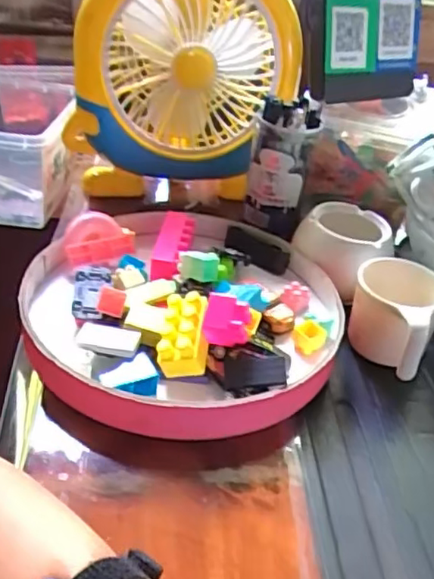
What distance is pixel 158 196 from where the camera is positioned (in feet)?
2.402

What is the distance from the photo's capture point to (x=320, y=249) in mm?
570

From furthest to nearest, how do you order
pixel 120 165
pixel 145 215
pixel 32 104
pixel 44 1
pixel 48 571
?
pixel 44 1 > pixel 32 104 > pixel 120 165 > pixel 145 215 > pixel 48 571

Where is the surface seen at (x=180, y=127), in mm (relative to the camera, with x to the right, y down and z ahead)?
(-43, -190, 706)

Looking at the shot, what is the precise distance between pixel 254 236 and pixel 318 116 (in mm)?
134

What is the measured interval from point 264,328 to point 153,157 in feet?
0.919

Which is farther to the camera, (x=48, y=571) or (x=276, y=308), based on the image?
(x=276, y=308)

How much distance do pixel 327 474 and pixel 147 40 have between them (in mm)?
447

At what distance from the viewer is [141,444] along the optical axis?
0.418m

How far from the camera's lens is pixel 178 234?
23.92 inches

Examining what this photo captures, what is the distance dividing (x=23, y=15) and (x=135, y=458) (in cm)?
85.9

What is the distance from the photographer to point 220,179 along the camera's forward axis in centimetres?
70.3

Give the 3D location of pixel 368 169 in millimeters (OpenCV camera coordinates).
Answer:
(167, -132, 659)

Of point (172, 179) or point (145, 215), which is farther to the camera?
point (172, 179)

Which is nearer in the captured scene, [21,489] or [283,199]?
[21,489]

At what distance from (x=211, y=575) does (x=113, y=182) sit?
0.467m

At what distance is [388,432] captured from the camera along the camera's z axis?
1.551 ft

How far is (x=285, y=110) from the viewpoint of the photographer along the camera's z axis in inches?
22.56

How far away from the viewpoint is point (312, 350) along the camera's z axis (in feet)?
1.608

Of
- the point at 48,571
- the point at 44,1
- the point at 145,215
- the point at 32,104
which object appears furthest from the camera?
the point at 44,1

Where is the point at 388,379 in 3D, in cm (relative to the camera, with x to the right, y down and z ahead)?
(14.9, 7.8, 52.0)

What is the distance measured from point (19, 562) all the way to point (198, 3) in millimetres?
543

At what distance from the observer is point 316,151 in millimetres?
648
